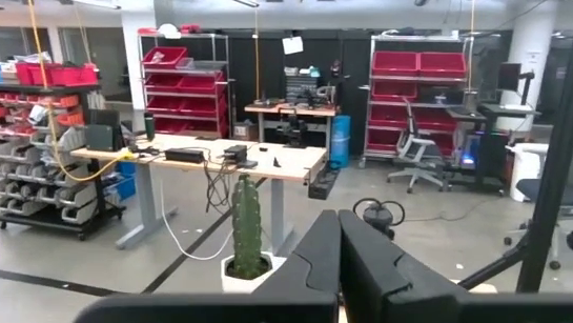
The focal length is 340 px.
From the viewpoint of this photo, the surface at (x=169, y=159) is 2.50 metres away.
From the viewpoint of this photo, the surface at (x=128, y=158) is 2.53 metres away.
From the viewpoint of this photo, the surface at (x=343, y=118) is 4.76 metres away.
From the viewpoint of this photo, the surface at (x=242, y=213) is 0.80 metres away.
